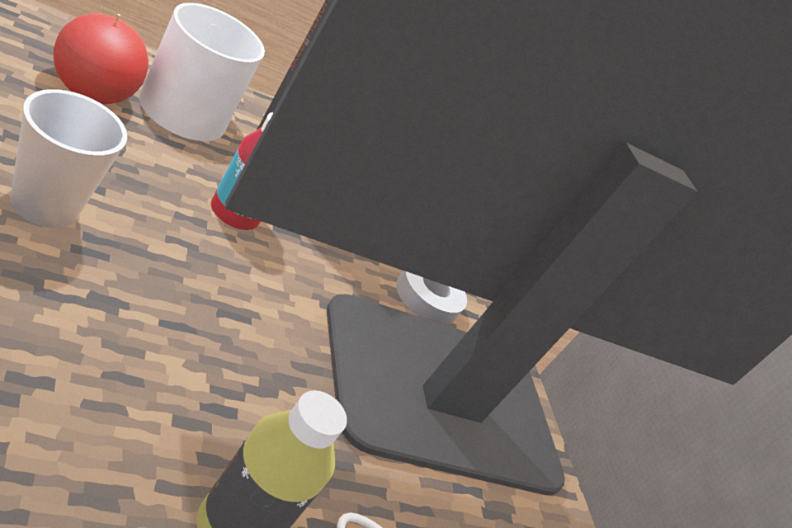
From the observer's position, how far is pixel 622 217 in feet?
1.907

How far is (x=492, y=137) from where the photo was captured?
554mm

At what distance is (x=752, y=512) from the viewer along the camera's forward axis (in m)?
0.989

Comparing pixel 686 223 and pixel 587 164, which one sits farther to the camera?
pixel 686 223

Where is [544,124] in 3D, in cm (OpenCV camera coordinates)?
(9.9, -9.2, 55.3)

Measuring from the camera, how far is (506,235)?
2.013 ft

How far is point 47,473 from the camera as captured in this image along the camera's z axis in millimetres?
489

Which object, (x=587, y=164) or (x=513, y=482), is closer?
(x=587, y=164)

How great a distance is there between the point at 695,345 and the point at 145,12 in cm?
198.9

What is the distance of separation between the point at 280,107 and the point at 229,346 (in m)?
0.209

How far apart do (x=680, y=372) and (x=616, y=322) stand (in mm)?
508

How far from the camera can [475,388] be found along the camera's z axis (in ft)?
2.245

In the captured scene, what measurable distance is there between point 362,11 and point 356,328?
312 mm

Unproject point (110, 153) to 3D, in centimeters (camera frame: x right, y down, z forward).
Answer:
(-20.4, -7.9, 59.8)

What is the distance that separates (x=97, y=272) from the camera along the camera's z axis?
2.049ft

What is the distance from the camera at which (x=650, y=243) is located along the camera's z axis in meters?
0.639

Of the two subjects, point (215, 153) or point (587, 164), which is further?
point (215, 153)

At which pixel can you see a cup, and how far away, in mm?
[56,167], 588 mm
